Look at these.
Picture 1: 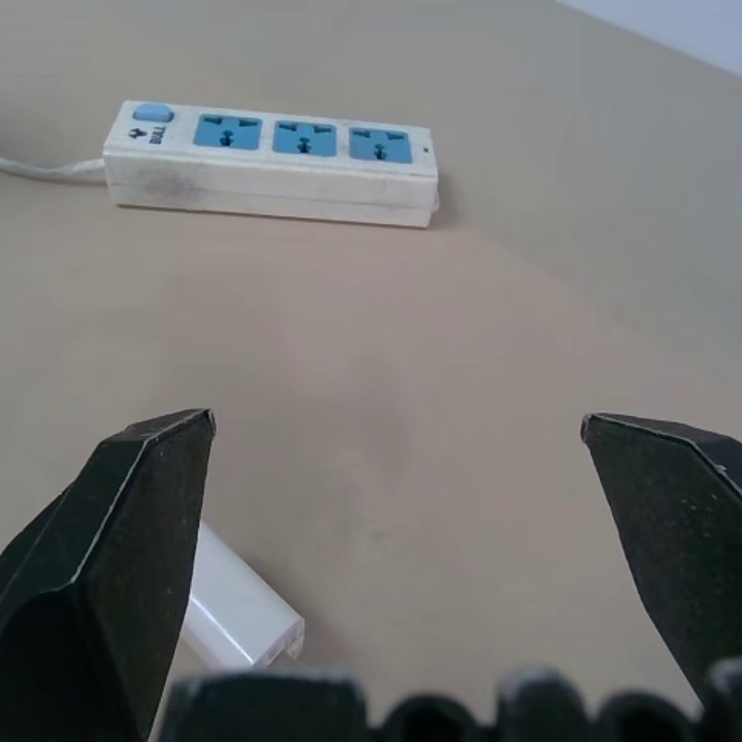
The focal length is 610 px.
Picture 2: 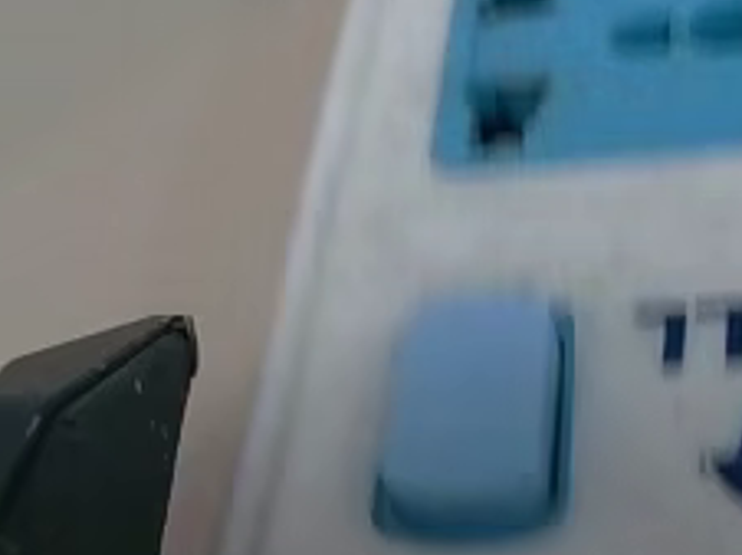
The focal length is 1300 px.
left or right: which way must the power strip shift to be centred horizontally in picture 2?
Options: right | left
left
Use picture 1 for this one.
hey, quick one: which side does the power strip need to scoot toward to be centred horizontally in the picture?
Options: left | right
right
